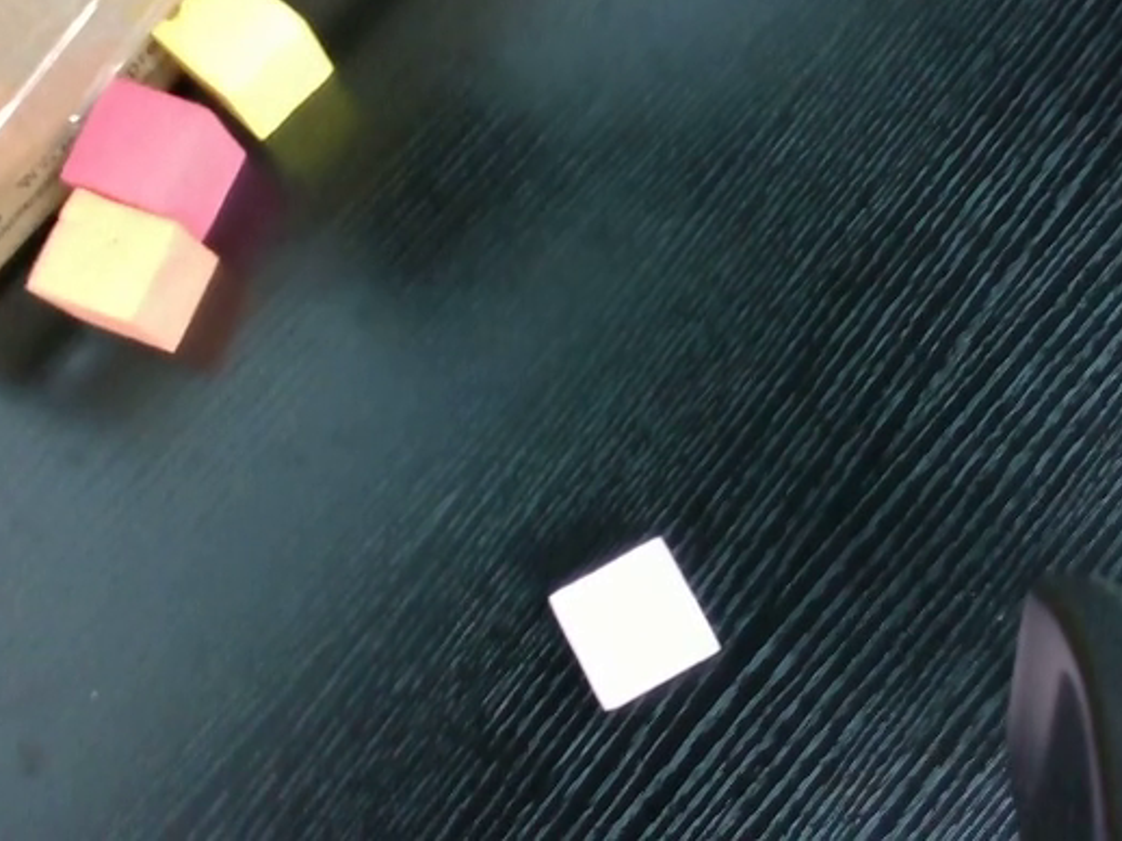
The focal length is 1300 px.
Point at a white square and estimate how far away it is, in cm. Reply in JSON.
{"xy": [633, 620], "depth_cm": 38.4}
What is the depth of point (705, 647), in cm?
38.1
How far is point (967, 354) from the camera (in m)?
0.402
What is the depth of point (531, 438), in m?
0.405
